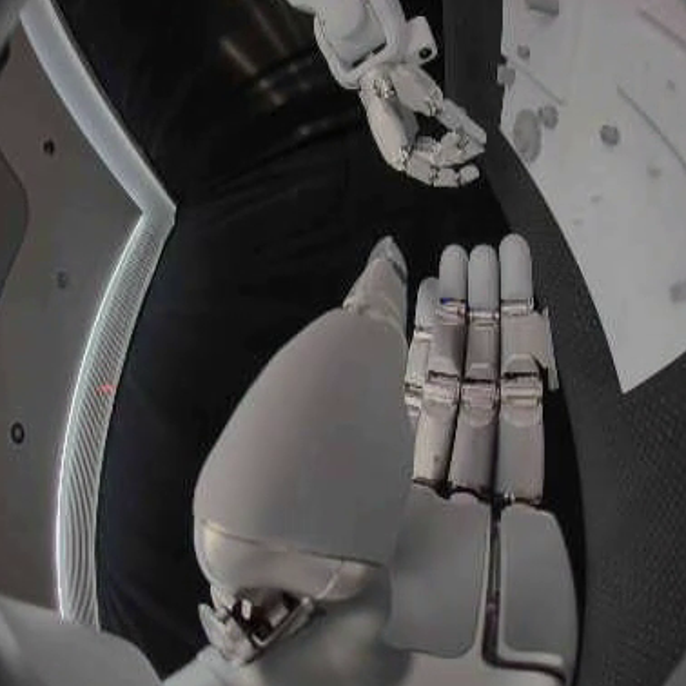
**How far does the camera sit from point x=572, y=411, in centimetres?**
approx. 22.0 cm

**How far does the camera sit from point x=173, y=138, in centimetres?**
approx. 114.0 cm

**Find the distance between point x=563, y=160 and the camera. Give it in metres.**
approx. 0.173 m

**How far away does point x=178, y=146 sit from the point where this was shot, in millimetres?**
approx. 1189 mm

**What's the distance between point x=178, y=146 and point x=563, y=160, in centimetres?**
approx. 184.6 cm

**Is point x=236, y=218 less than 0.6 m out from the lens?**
no

